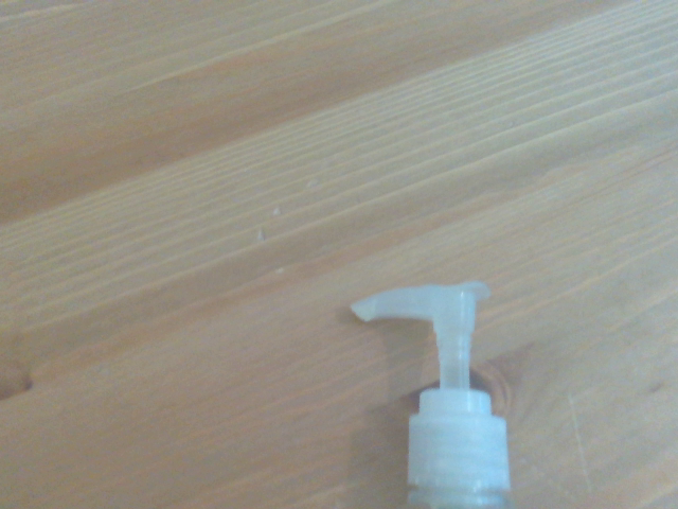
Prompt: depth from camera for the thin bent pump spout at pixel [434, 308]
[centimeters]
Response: I'd say 21.1 centimeters.

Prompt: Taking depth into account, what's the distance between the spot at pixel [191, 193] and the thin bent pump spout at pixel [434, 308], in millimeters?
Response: Around 95 millimeters, point to point.

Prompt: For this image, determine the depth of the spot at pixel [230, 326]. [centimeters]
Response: Approximately 21.1 centimeters.

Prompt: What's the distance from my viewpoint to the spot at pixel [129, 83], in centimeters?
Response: Somewhere near 24.7 centimeters.

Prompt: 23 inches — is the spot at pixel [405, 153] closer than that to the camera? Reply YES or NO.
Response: YES

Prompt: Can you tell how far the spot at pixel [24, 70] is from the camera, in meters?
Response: About 0.250 meters from the camera.

